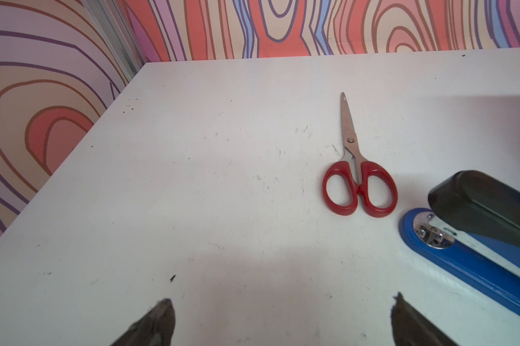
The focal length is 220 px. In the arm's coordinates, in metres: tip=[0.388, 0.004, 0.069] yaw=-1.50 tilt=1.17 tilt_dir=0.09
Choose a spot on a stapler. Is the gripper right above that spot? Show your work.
Stapler: pixel (503, 216)
Spot straight below the gripper: (283, 335)
Gap right in the picture ≈ 0.119 m
Gap up in the picture ≈ 0.041 m
Picture right, in the arm's axes = (cos(yaw), sin(yaw)) = (cos(-1.50), sin(-1.50)) = (0.071, -0.997)
Picture up, in the arm's axes = (-sin(yaw), cos(yaw)) = (0.997, 0.071)
Move = gap right * picture right + gap up * picture up = 0.119 * (0.071, -0.997) + 0.041 * (0.997, 0.071) = (0.049, -0.116) m
Target = tip + move = (0.388, 0.004) + (0.049, -0.116) = (0.437, -0.112) m
Length of the move = sqrt(0.049^2 + (-0.116)^2) = 0.126 m
Lined up (within 0.02 m)? 0.126 >= 0.02, so no
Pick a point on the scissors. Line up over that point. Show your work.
Scissors: pixel (358, 185)
Spot straight below the gripper: (283, 335)
Gap right in the picture ≈ 0.071 m
Gap up in the picture ≈ 0.110 m
Picture right, in the arm's axes = (cos(yaw), sin(yaw)) = (cos(-1.50), sin(-1.50)) = (0.071, -0.997)
Picture up, in the arm's axes = (-sin(yaw), cos(yaw)) = (0.997, 0.071)
Move = gap right * picture right + gap up * picture up = 0.071 * (0.071, -0.997) + 0.110 * (0.997, 0.071) = (0.115, -0.063) m
Target = tip + move = (0.388, 0.004) + (0.115, -0.063) = (0.503, -0.059) m
Length of the move = sqrt(0.115^2 + (-0.063)^2) = 0.131 m
Lined up to begin with (within 0.02 m)? 0.131 >= 0.02, so no
